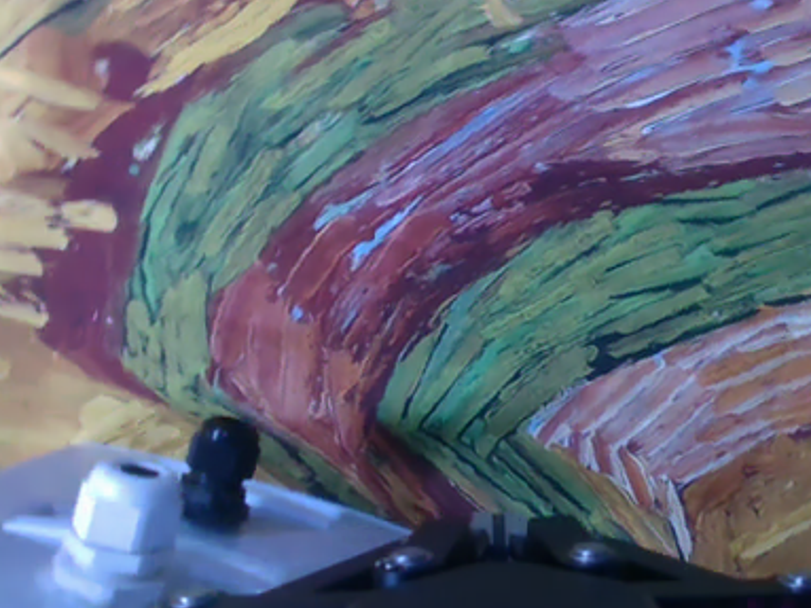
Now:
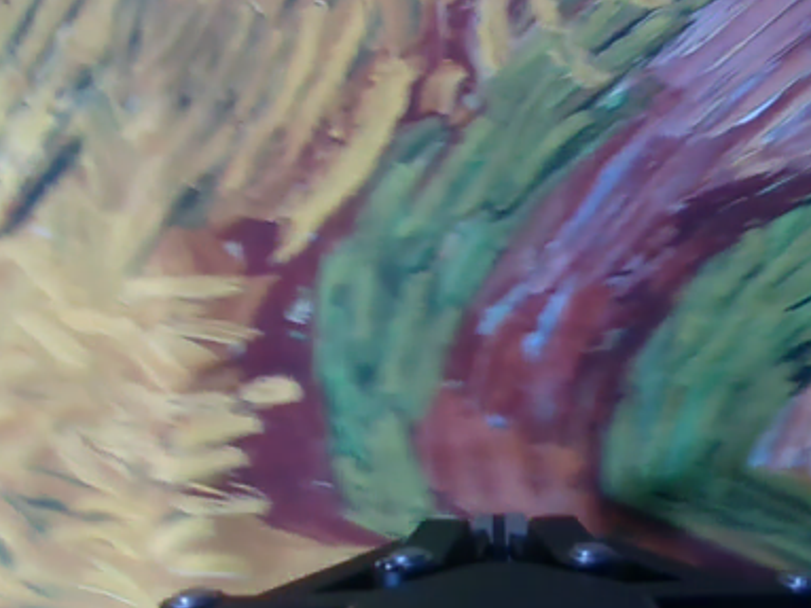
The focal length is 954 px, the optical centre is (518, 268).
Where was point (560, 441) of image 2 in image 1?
[352, 353]
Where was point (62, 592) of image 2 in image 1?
out of view
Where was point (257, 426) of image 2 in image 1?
[63, 243]
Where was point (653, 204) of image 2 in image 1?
[519, 157]
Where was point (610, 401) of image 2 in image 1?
[413, 331]
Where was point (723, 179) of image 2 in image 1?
[593, 154]
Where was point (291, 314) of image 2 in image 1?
[136, 149]
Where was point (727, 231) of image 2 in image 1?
[580, 205]
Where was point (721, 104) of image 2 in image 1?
[615, 82]
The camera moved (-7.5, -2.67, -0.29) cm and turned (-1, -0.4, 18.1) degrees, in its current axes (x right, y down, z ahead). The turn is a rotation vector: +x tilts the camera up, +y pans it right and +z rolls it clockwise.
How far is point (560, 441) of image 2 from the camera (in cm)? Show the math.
In image 1: (352, 353)
Lens distortion: small
Corrected for the turn = (352, 353) rotated by (1, 0.4, -18.1) degrees = (391, 383)
Disparity in x = 391 - 560 = -169 px
Pixels from centre = 391 - 518 = -127 px
Depth = (focal length * move right - pixels from centre * move ahead) / disparity = (954 * (-7.5) - (-127) * (-0.29)) / (-169) = (-7155 - 36.83) / (-169) = -7191.83 / (-169) = 42.6 cm
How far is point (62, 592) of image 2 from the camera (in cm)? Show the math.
In image 1: out of view, so can't triangulate
Estimated depth ~ 43.6 cm
